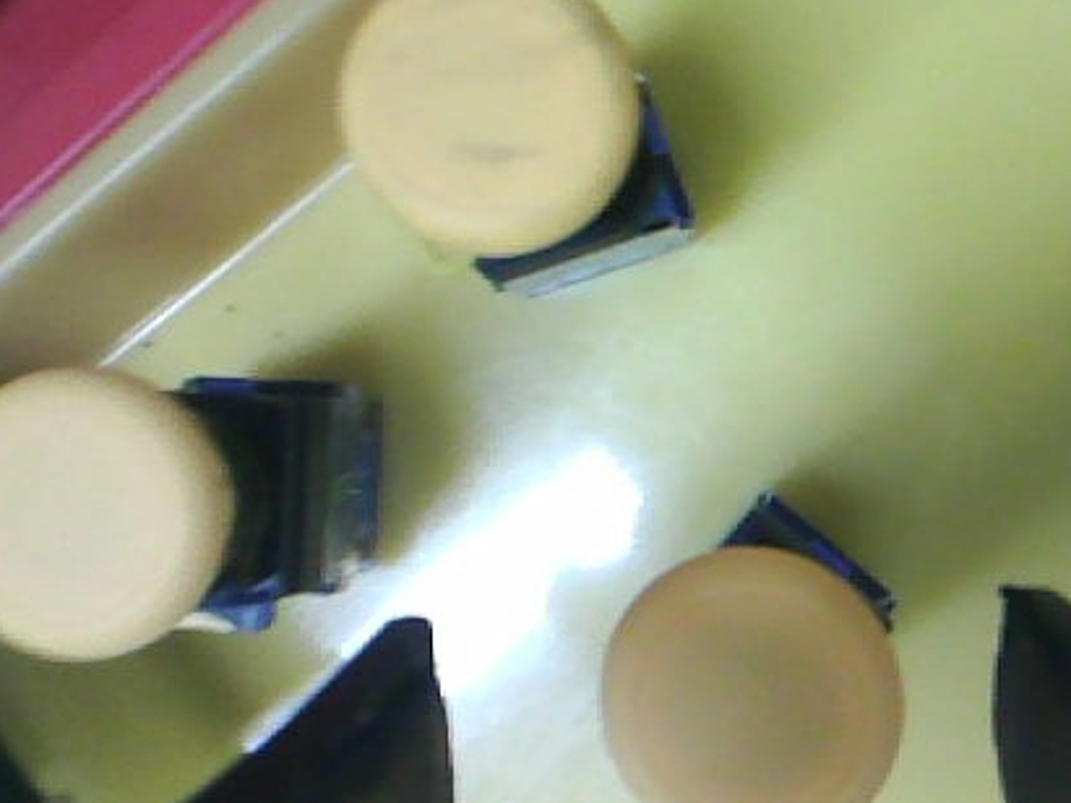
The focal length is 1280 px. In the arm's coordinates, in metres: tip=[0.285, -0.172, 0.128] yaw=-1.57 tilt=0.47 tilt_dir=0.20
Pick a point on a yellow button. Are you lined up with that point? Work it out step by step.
Yellow button: at (754, 681)
Spot straight below the gripper: (774, 646)
Error right in the picture ~ -0.002 m
Error up in the picture ~ -0.005 m
Picture right, in the arm's axes = (cos(yaw), sin(yaw)) = (cos(-1.57), sin(-1.57)) = (0.001, -1.000)
Picture up, in the arm's axes = (-sin(yaw), cos(yaw)) = (1.000, 0.001)
Move = error right * picture right + error up * picture up = -0.002 * (0.001, -1.000) + (-0.005) * (1.000, 0.001) = (-0.005, 0.002) m
New position = tip + move = (0.285, -0.172) + (-0.005, 0.002) = (0.280, -0.170) m
Length of the move = sqrt((-0.005)**2 + 0.002**2) = 0.005 m
Lined up (within 0.02 m)? 0.005 < 0.02, so yes
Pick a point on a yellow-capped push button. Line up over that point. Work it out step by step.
Yellow-capped push button: at (82, 499)
Spot straight below the gripper: (774, 646)
Error right in the picture ~ -0.087 m
Error up in the picture ~ 0.020 m
Picture right, in the arm's axes = (cos(yaw), sin(yaw)) = (cos(-1.57), sin(-1.57)) = (0.001, -1.000)
Picture up, in the arm's axes = (-sin(yaw), cos(yaw)) = (1.000, 0.001)
Move = error right * picture right + error up * picture up = -0.087 * (0.001, -1.000) + 0.020 * (1.000, 0.001) = (0.020, 0.087) m
New position = tip + move = (0.285, -0.172) + (0.020, 0.087) = (0.305, -0.085) m
Length of the move = sqrt(0.020**2 + 0.087**2) = 0.089 m
Lined up to begin with (within 0.02 m)? 0.089 >= 0.02, so no
